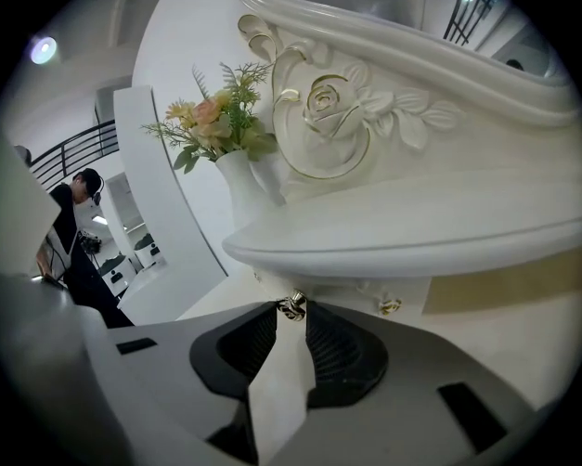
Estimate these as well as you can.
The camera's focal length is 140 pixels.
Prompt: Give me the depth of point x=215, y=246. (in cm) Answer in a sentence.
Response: From where the picture was taken, point x=215, y=246 is about 70.1 centimetres away.

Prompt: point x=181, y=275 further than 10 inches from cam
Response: Yes

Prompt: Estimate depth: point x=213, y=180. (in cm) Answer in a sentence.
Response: The camera is separated from point x=213, y=180 by 41.0 centimetres.

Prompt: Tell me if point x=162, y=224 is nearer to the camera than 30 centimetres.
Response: No

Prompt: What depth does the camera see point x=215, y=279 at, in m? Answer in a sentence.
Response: From the viewpoint of this photo, point x=215, y=279 is 0.764 metres away.

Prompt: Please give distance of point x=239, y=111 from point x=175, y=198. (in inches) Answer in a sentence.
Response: The distance from point x=239, y=111 to point x=175, y=198 is 27.9 inches.

